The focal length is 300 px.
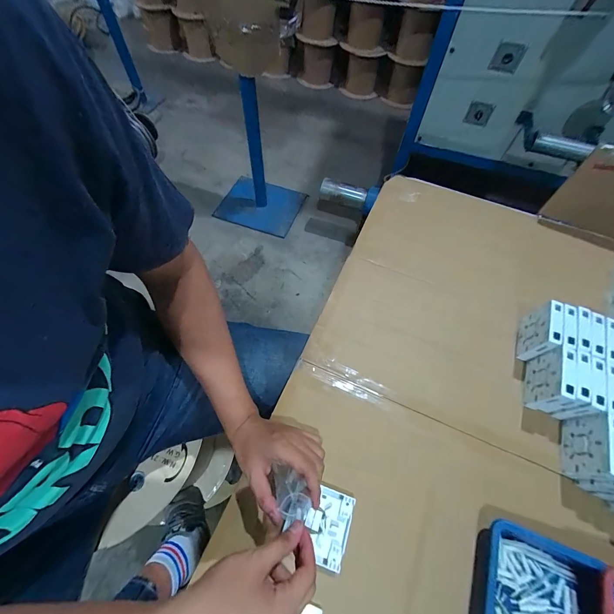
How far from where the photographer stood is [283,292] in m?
1.489

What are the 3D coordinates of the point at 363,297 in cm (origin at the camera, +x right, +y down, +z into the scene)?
(11.8, -2.0, 61.7)

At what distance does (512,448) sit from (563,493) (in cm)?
8.3

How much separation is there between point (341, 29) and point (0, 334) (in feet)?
8.354

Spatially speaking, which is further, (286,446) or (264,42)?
(264,42)

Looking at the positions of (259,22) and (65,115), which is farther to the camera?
(259,22)

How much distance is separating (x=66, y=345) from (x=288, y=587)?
298mm

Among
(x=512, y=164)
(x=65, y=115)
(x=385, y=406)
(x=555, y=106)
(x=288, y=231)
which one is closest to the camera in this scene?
(x=65, y=115)

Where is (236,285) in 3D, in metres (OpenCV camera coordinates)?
(-0.358, -0.112, 1.503)

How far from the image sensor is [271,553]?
1.002 feet

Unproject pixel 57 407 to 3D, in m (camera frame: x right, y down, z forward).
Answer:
(-0.187, 0.076, 0.222)

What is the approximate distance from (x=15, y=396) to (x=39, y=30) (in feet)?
0.711

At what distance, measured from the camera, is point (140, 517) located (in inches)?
18.97

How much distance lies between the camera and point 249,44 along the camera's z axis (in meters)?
1.012

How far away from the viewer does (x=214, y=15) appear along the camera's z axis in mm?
980

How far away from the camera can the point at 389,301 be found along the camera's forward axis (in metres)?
0.620

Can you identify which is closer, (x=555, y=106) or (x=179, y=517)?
(x=179, y=517)

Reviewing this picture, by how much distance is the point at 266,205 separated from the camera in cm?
177.4

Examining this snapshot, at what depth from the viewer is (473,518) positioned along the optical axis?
1.438 ft

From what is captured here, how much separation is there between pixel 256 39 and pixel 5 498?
128.9cm

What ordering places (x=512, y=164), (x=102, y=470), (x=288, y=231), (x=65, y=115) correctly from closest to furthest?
(x=65, y=115) → (x=102, y=470) → (x=512, y=164) → (x=288, y=231)

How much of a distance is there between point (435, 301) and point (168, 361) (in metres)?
0.523

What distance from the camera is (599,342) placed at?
47.4 centimetres
